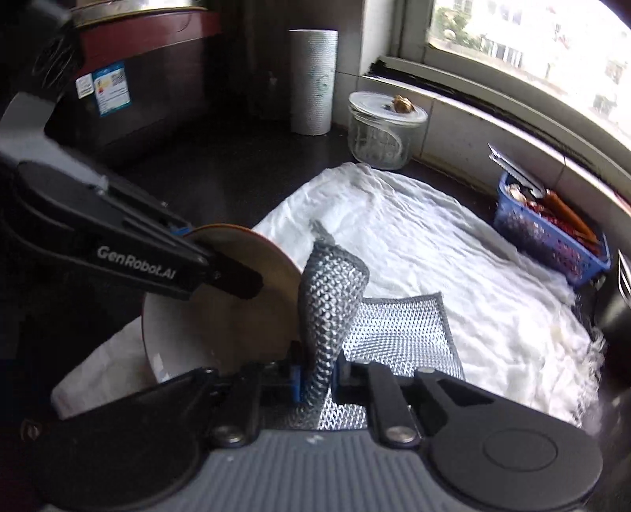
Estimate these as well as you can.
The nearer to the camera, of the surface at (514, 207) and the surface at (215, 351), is the surface at (215, 351).
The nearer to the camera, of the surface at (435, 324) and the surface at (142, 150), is the surface at (435, 324).
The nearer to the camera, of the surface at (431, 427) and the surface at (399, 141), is the surface at (431, 427).
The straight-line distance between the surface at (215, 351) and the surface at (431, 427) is 0.136 m.
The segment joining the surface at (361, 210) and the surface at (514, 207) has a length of 0.168 m.
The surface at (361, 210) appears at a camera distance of 0.301 m.
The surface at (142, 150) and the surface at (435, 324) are 0.436 m apart.
